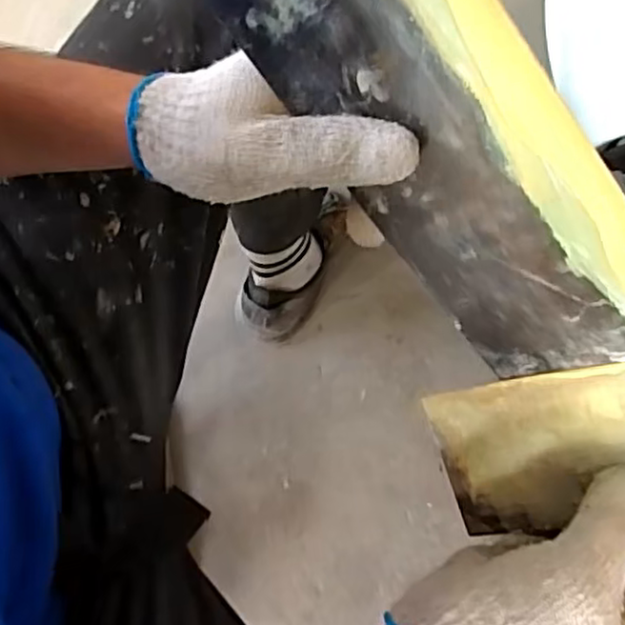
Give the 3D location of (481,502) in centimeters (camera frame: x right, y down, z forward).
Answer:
(8.0, 8.6, 34.1)

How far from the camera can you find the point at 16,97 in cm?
29.8

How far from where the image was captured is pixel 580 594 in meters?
0.270

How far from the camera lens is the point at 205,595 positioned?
46.6 cm

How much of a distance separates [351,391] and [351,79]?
653mm

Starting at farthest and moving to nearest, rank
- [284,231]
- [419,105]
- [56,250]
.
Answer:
[284,231] → [56,250] → [419,105]

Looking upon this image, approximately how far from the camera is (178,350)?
0.479 metres

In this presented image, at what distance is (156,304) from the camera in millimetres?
458

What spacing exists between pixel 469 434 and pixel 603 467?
0.058m

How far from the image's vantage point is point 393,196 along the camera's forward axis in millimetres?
264

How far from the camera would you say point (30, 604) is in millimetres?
342

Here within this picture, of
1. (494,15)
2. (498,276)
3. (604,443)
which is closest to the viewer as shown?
(494,15)

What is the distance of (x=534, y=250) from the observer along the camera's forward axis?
0.260 m

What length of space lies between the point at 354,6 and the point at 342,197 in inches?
23.76

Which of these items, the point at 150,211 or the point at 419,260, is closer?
the point at 419,260

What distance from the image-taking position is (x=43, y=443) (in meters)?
0.377

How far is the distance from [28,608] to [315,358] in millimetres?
523

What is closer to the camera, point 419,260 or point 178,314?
point 419,260

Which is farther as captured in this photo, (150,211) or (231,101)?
(150,211)

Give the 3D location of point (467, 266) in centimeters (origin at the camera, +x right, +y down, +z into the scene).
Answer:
(6.4, -2.1, 27.6)

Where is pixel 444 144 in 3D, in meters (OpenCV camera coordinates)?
(0.049, -0.064, 0.242)

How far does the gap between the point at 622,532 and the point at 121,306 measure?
11.96 inches

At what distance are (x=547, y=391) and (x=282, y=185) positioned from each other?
0.152m
